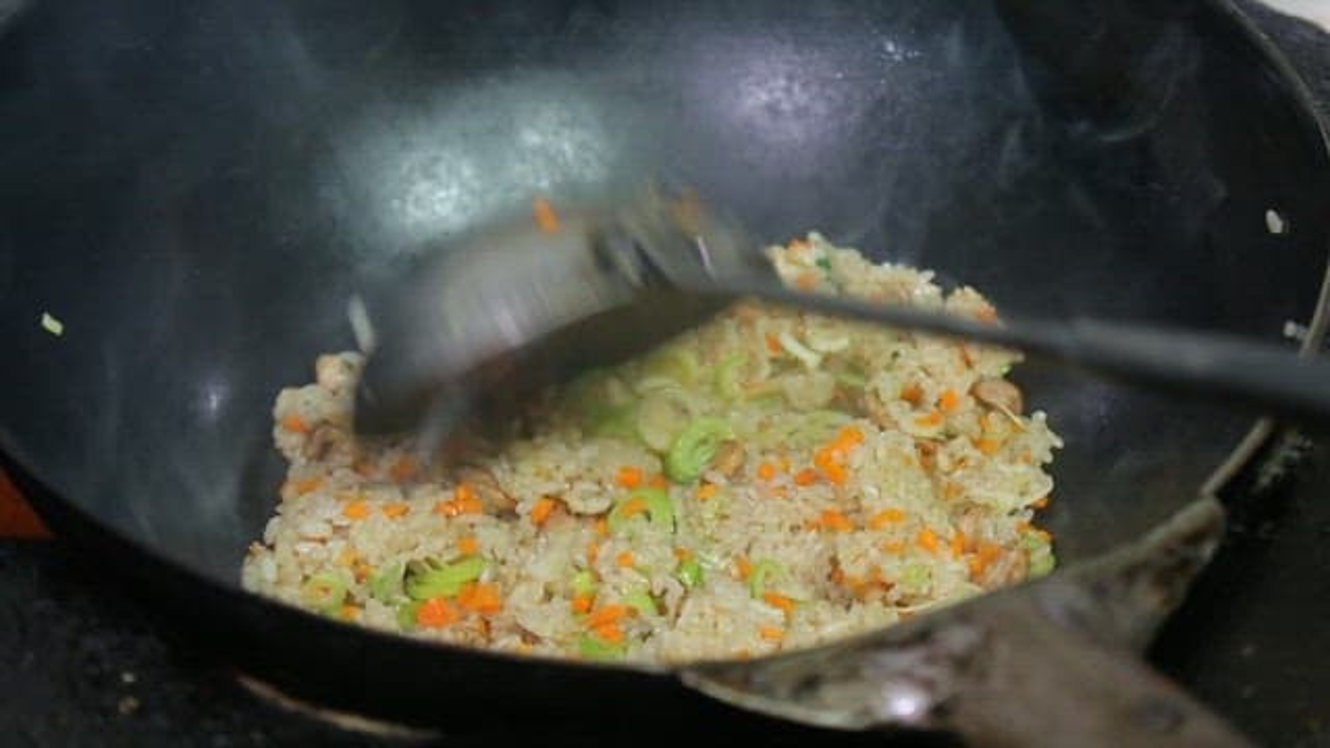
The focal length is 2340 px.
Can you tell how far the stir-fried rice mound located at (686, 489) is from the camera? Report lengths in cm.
Around 64.0 centimeters.
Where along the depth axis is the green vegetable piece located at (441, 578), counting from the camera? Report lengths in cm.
Its depth is about 61.3 centimeters.
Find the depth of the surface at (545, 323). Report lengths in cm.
I'd say 61.0 centimeters.
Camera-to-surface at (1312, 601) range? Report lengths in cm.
Roughly 61.4 centimeters.
